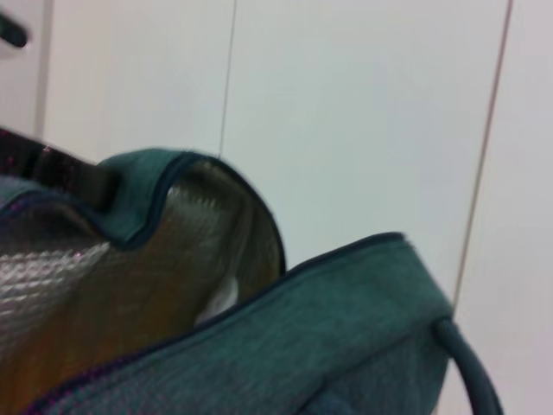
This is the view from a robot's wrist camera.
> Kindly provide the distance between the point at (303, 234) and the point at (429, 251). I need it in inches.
5.8
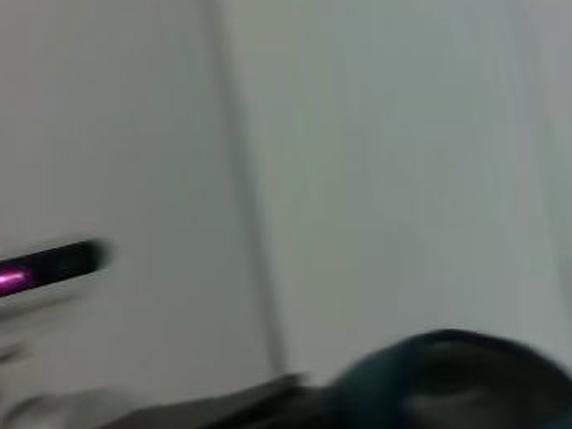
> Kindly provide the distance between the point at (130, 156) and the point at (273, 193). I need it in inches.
7.8
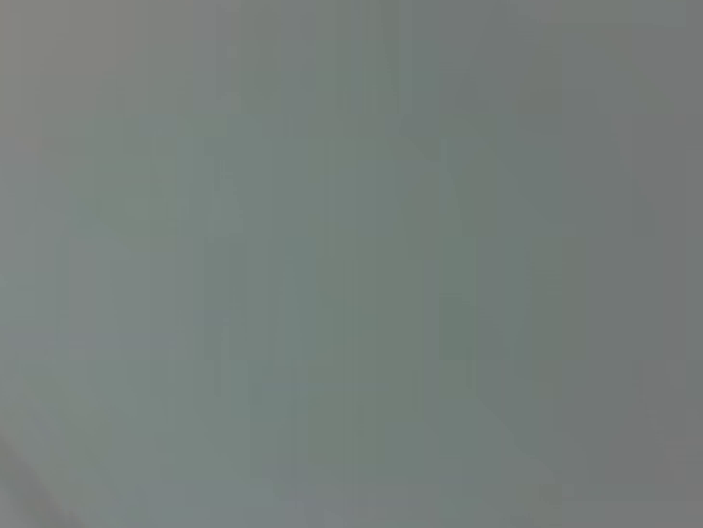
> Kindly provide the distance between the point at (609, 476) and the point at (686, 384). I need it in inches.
1.9
